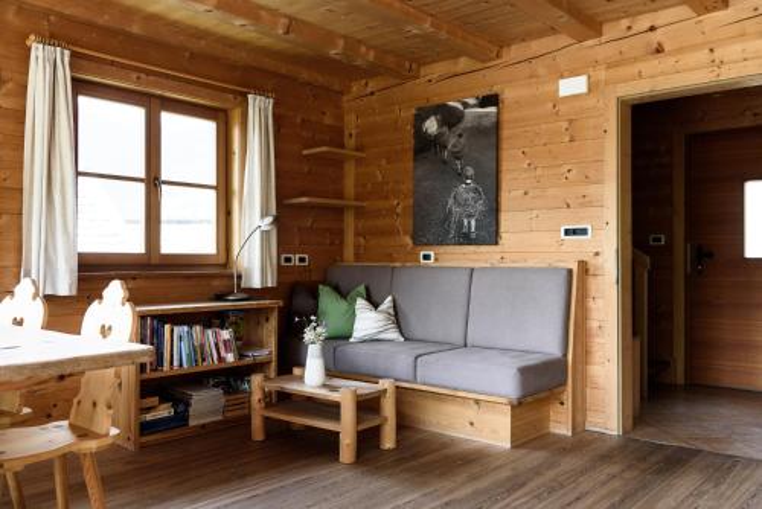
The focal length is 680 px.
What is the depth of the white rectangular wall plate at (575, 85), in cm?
426.6
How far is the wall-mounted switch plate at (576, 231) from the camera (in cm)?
424.2
